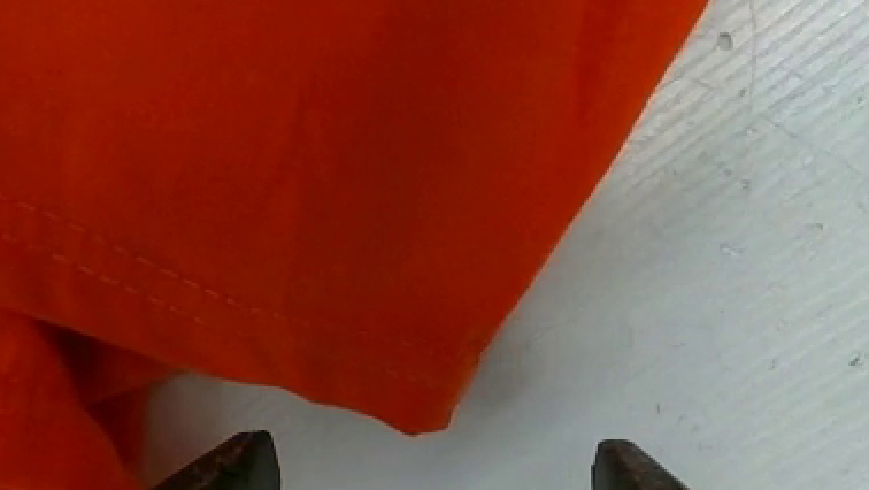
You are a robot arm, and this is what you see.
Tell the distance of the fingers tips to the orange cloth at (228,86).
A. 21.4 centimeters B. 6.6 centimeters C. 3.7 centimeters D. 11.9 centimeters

B.

